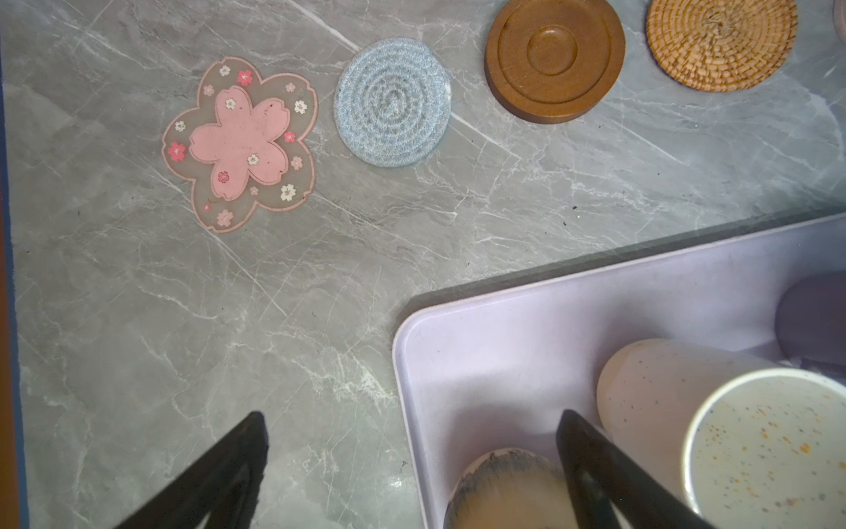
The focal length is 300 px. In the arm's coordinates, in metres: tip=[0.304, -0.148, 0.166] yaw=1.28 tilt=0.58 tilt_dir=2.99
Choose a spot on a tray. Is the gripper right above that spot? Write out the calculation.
Tray: pixel (503, 343)
Where the gripper would land: (426, 347)
Gap right in the image ≈ 0.062 m
Gap up in the image ≈ 0.003 m
Image right, in the arm's axes = (cos(yaw), sin(yaw)) = (cos(1.28), sin(1.28)) = (0.287, 0.958)
Image up, in the arm's axes = (-sin(yaw), cos(yaw)) = (-0.958, 0.287)
Move = gap right · image right + gap up · image up = 0.062 · (0.287, 0.958) + 0.003 · (-0.958, 0.287) = (0.015, 0.060) m
Goal = tip + move = (0.304, -0.148) + (0.015, 0.060) = (0.319, -0.088) m
Length of the move = √(0.015² + 0.060²) = 0.062 m
Lined up (within 0.02 m)? 0.062 ≥ 0.02, so no
